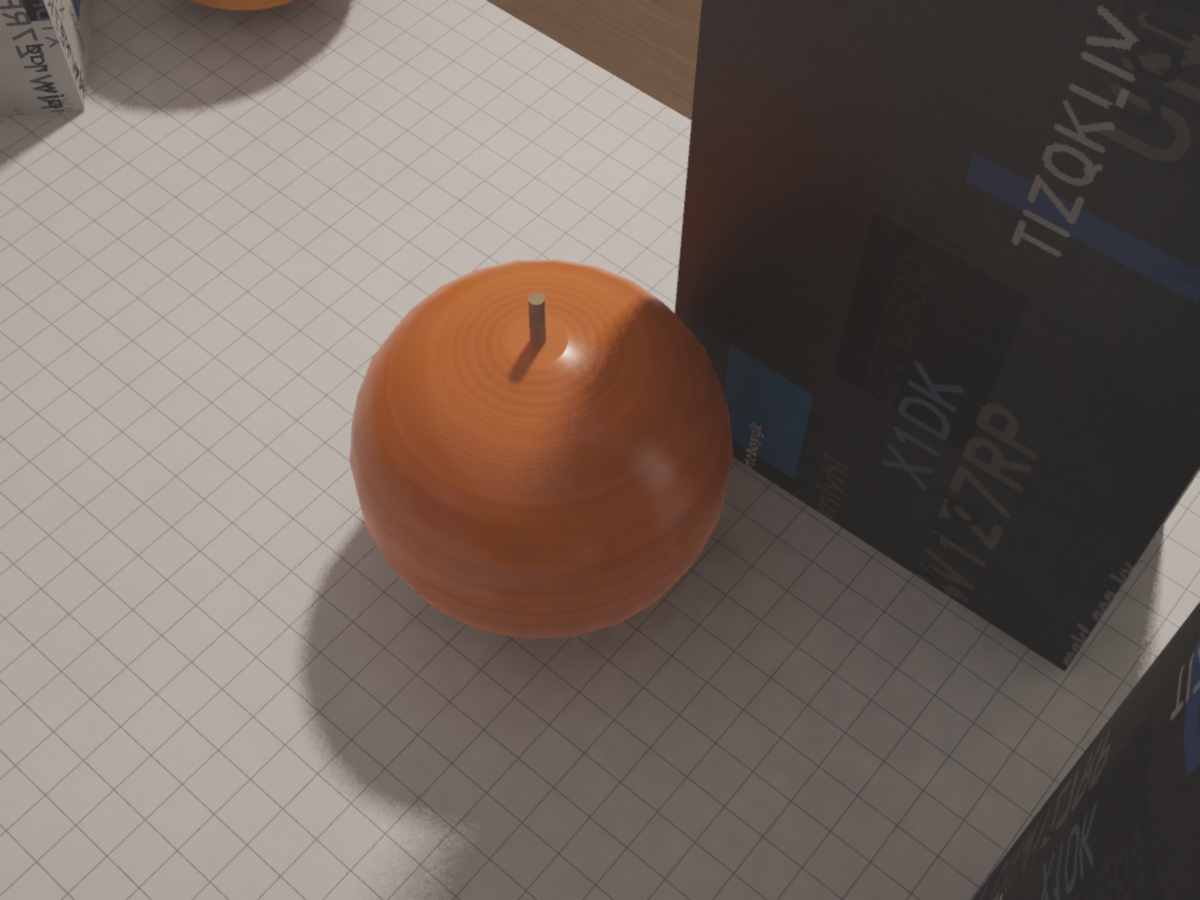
The estimated depth of the point at column 1079, row 492 from the camera is 22.1 centimeters.
The estimated depth of the point at column 991, row 688 from the camera is 25.6 centimeters.
The estimated depth of the point at column 188, row 227 from the camera is 31.4 centimeters.
